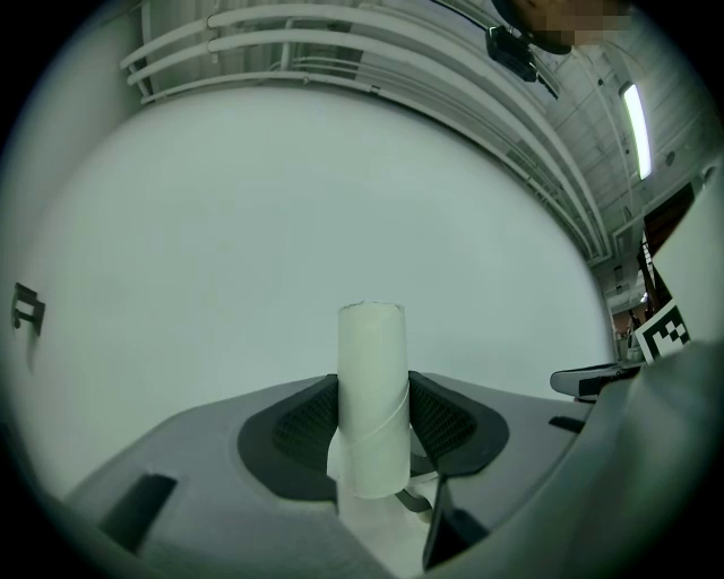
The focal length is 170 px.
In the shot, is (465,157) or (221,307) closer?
(221,307)

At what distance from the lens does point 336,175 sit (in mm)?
342

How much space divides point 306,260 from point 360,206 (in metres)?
0.163

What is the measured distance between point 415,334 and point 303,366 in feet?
0.555

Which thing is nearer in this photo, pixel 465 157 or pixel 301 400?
pixel 301 400

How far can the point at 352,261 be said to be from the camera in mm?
271

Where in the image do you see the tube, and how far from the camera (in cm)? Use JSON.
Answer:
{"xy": [371, 390], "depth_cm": 9.4}

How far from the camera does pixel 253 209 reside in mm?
259

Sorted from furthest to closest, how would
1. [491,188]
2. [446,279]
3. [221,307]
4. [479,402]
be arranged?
[491,188]
[446,279]
[221,307]
[479,402]

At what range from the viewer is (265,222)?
256 mm

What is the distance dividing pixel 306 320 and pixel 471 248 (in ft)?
1.303

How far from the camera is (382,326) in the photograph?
103 mm

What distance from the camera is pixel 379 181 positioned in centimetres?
37.2

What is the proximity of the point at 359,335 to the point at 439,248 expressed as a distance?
0.306 m

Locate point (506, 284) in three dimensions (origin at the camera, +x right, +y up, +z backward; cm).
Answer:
(36.6, 1.2, -36.9)

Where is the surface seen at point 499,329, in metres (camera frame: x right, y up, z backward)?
(0.291, -0.088, -0.309)

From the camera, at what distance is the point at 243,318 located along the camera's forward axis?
200 mm

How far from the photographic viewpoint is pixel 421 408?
8.8cm
